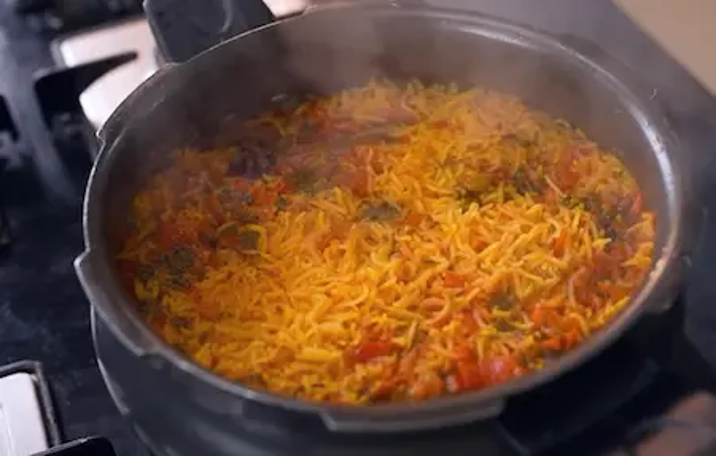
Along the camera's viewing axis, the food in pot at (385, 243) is 63.4 centimetres out.
